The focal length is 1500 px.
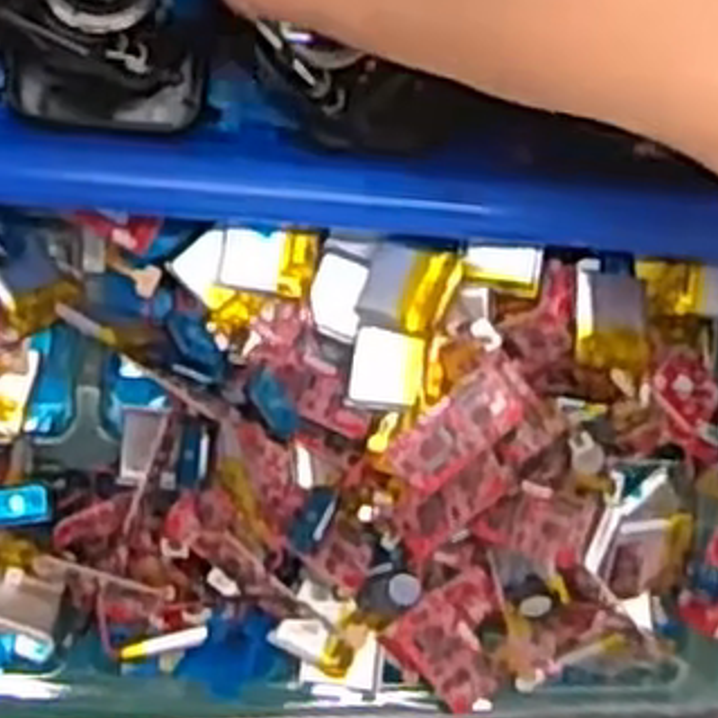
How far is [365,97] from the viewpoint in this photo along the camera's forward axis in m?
0.313

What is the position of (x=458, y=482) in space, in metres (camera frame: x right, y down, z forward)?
(0.022, 0.027, 0.327)

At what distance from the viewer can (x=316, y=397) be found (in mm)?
331

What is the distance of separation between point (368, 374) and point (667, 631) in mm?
99

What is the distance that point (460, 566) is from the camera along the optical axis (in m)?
0.344

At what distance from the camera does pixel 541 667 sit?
0.352 meters

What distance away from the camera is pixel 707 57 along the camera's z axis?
0.803ft

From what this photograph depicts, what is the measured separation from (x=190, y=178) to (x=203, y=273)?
0.020 metres

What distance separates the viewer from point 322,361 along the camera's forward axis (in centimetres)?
33.6

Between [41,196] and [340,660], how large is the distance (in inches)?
4.88

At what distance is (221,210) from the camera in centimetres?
32.9

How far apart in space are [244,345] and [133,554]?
5.3cm

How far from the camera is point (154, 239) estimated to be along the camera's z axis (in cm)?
33.1

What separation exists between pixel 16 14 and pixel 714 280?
0.166 m

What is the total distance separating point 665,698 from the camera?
365mm

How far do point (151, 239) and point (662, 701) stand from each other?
0.545 ft

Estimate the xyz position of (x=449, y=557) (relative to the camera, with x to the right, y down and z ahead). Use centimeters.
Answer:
(2.1, 4.6, 34.4)

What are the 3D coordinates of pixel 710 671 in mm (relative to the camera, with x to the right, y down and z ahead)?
(85, 76, 363)
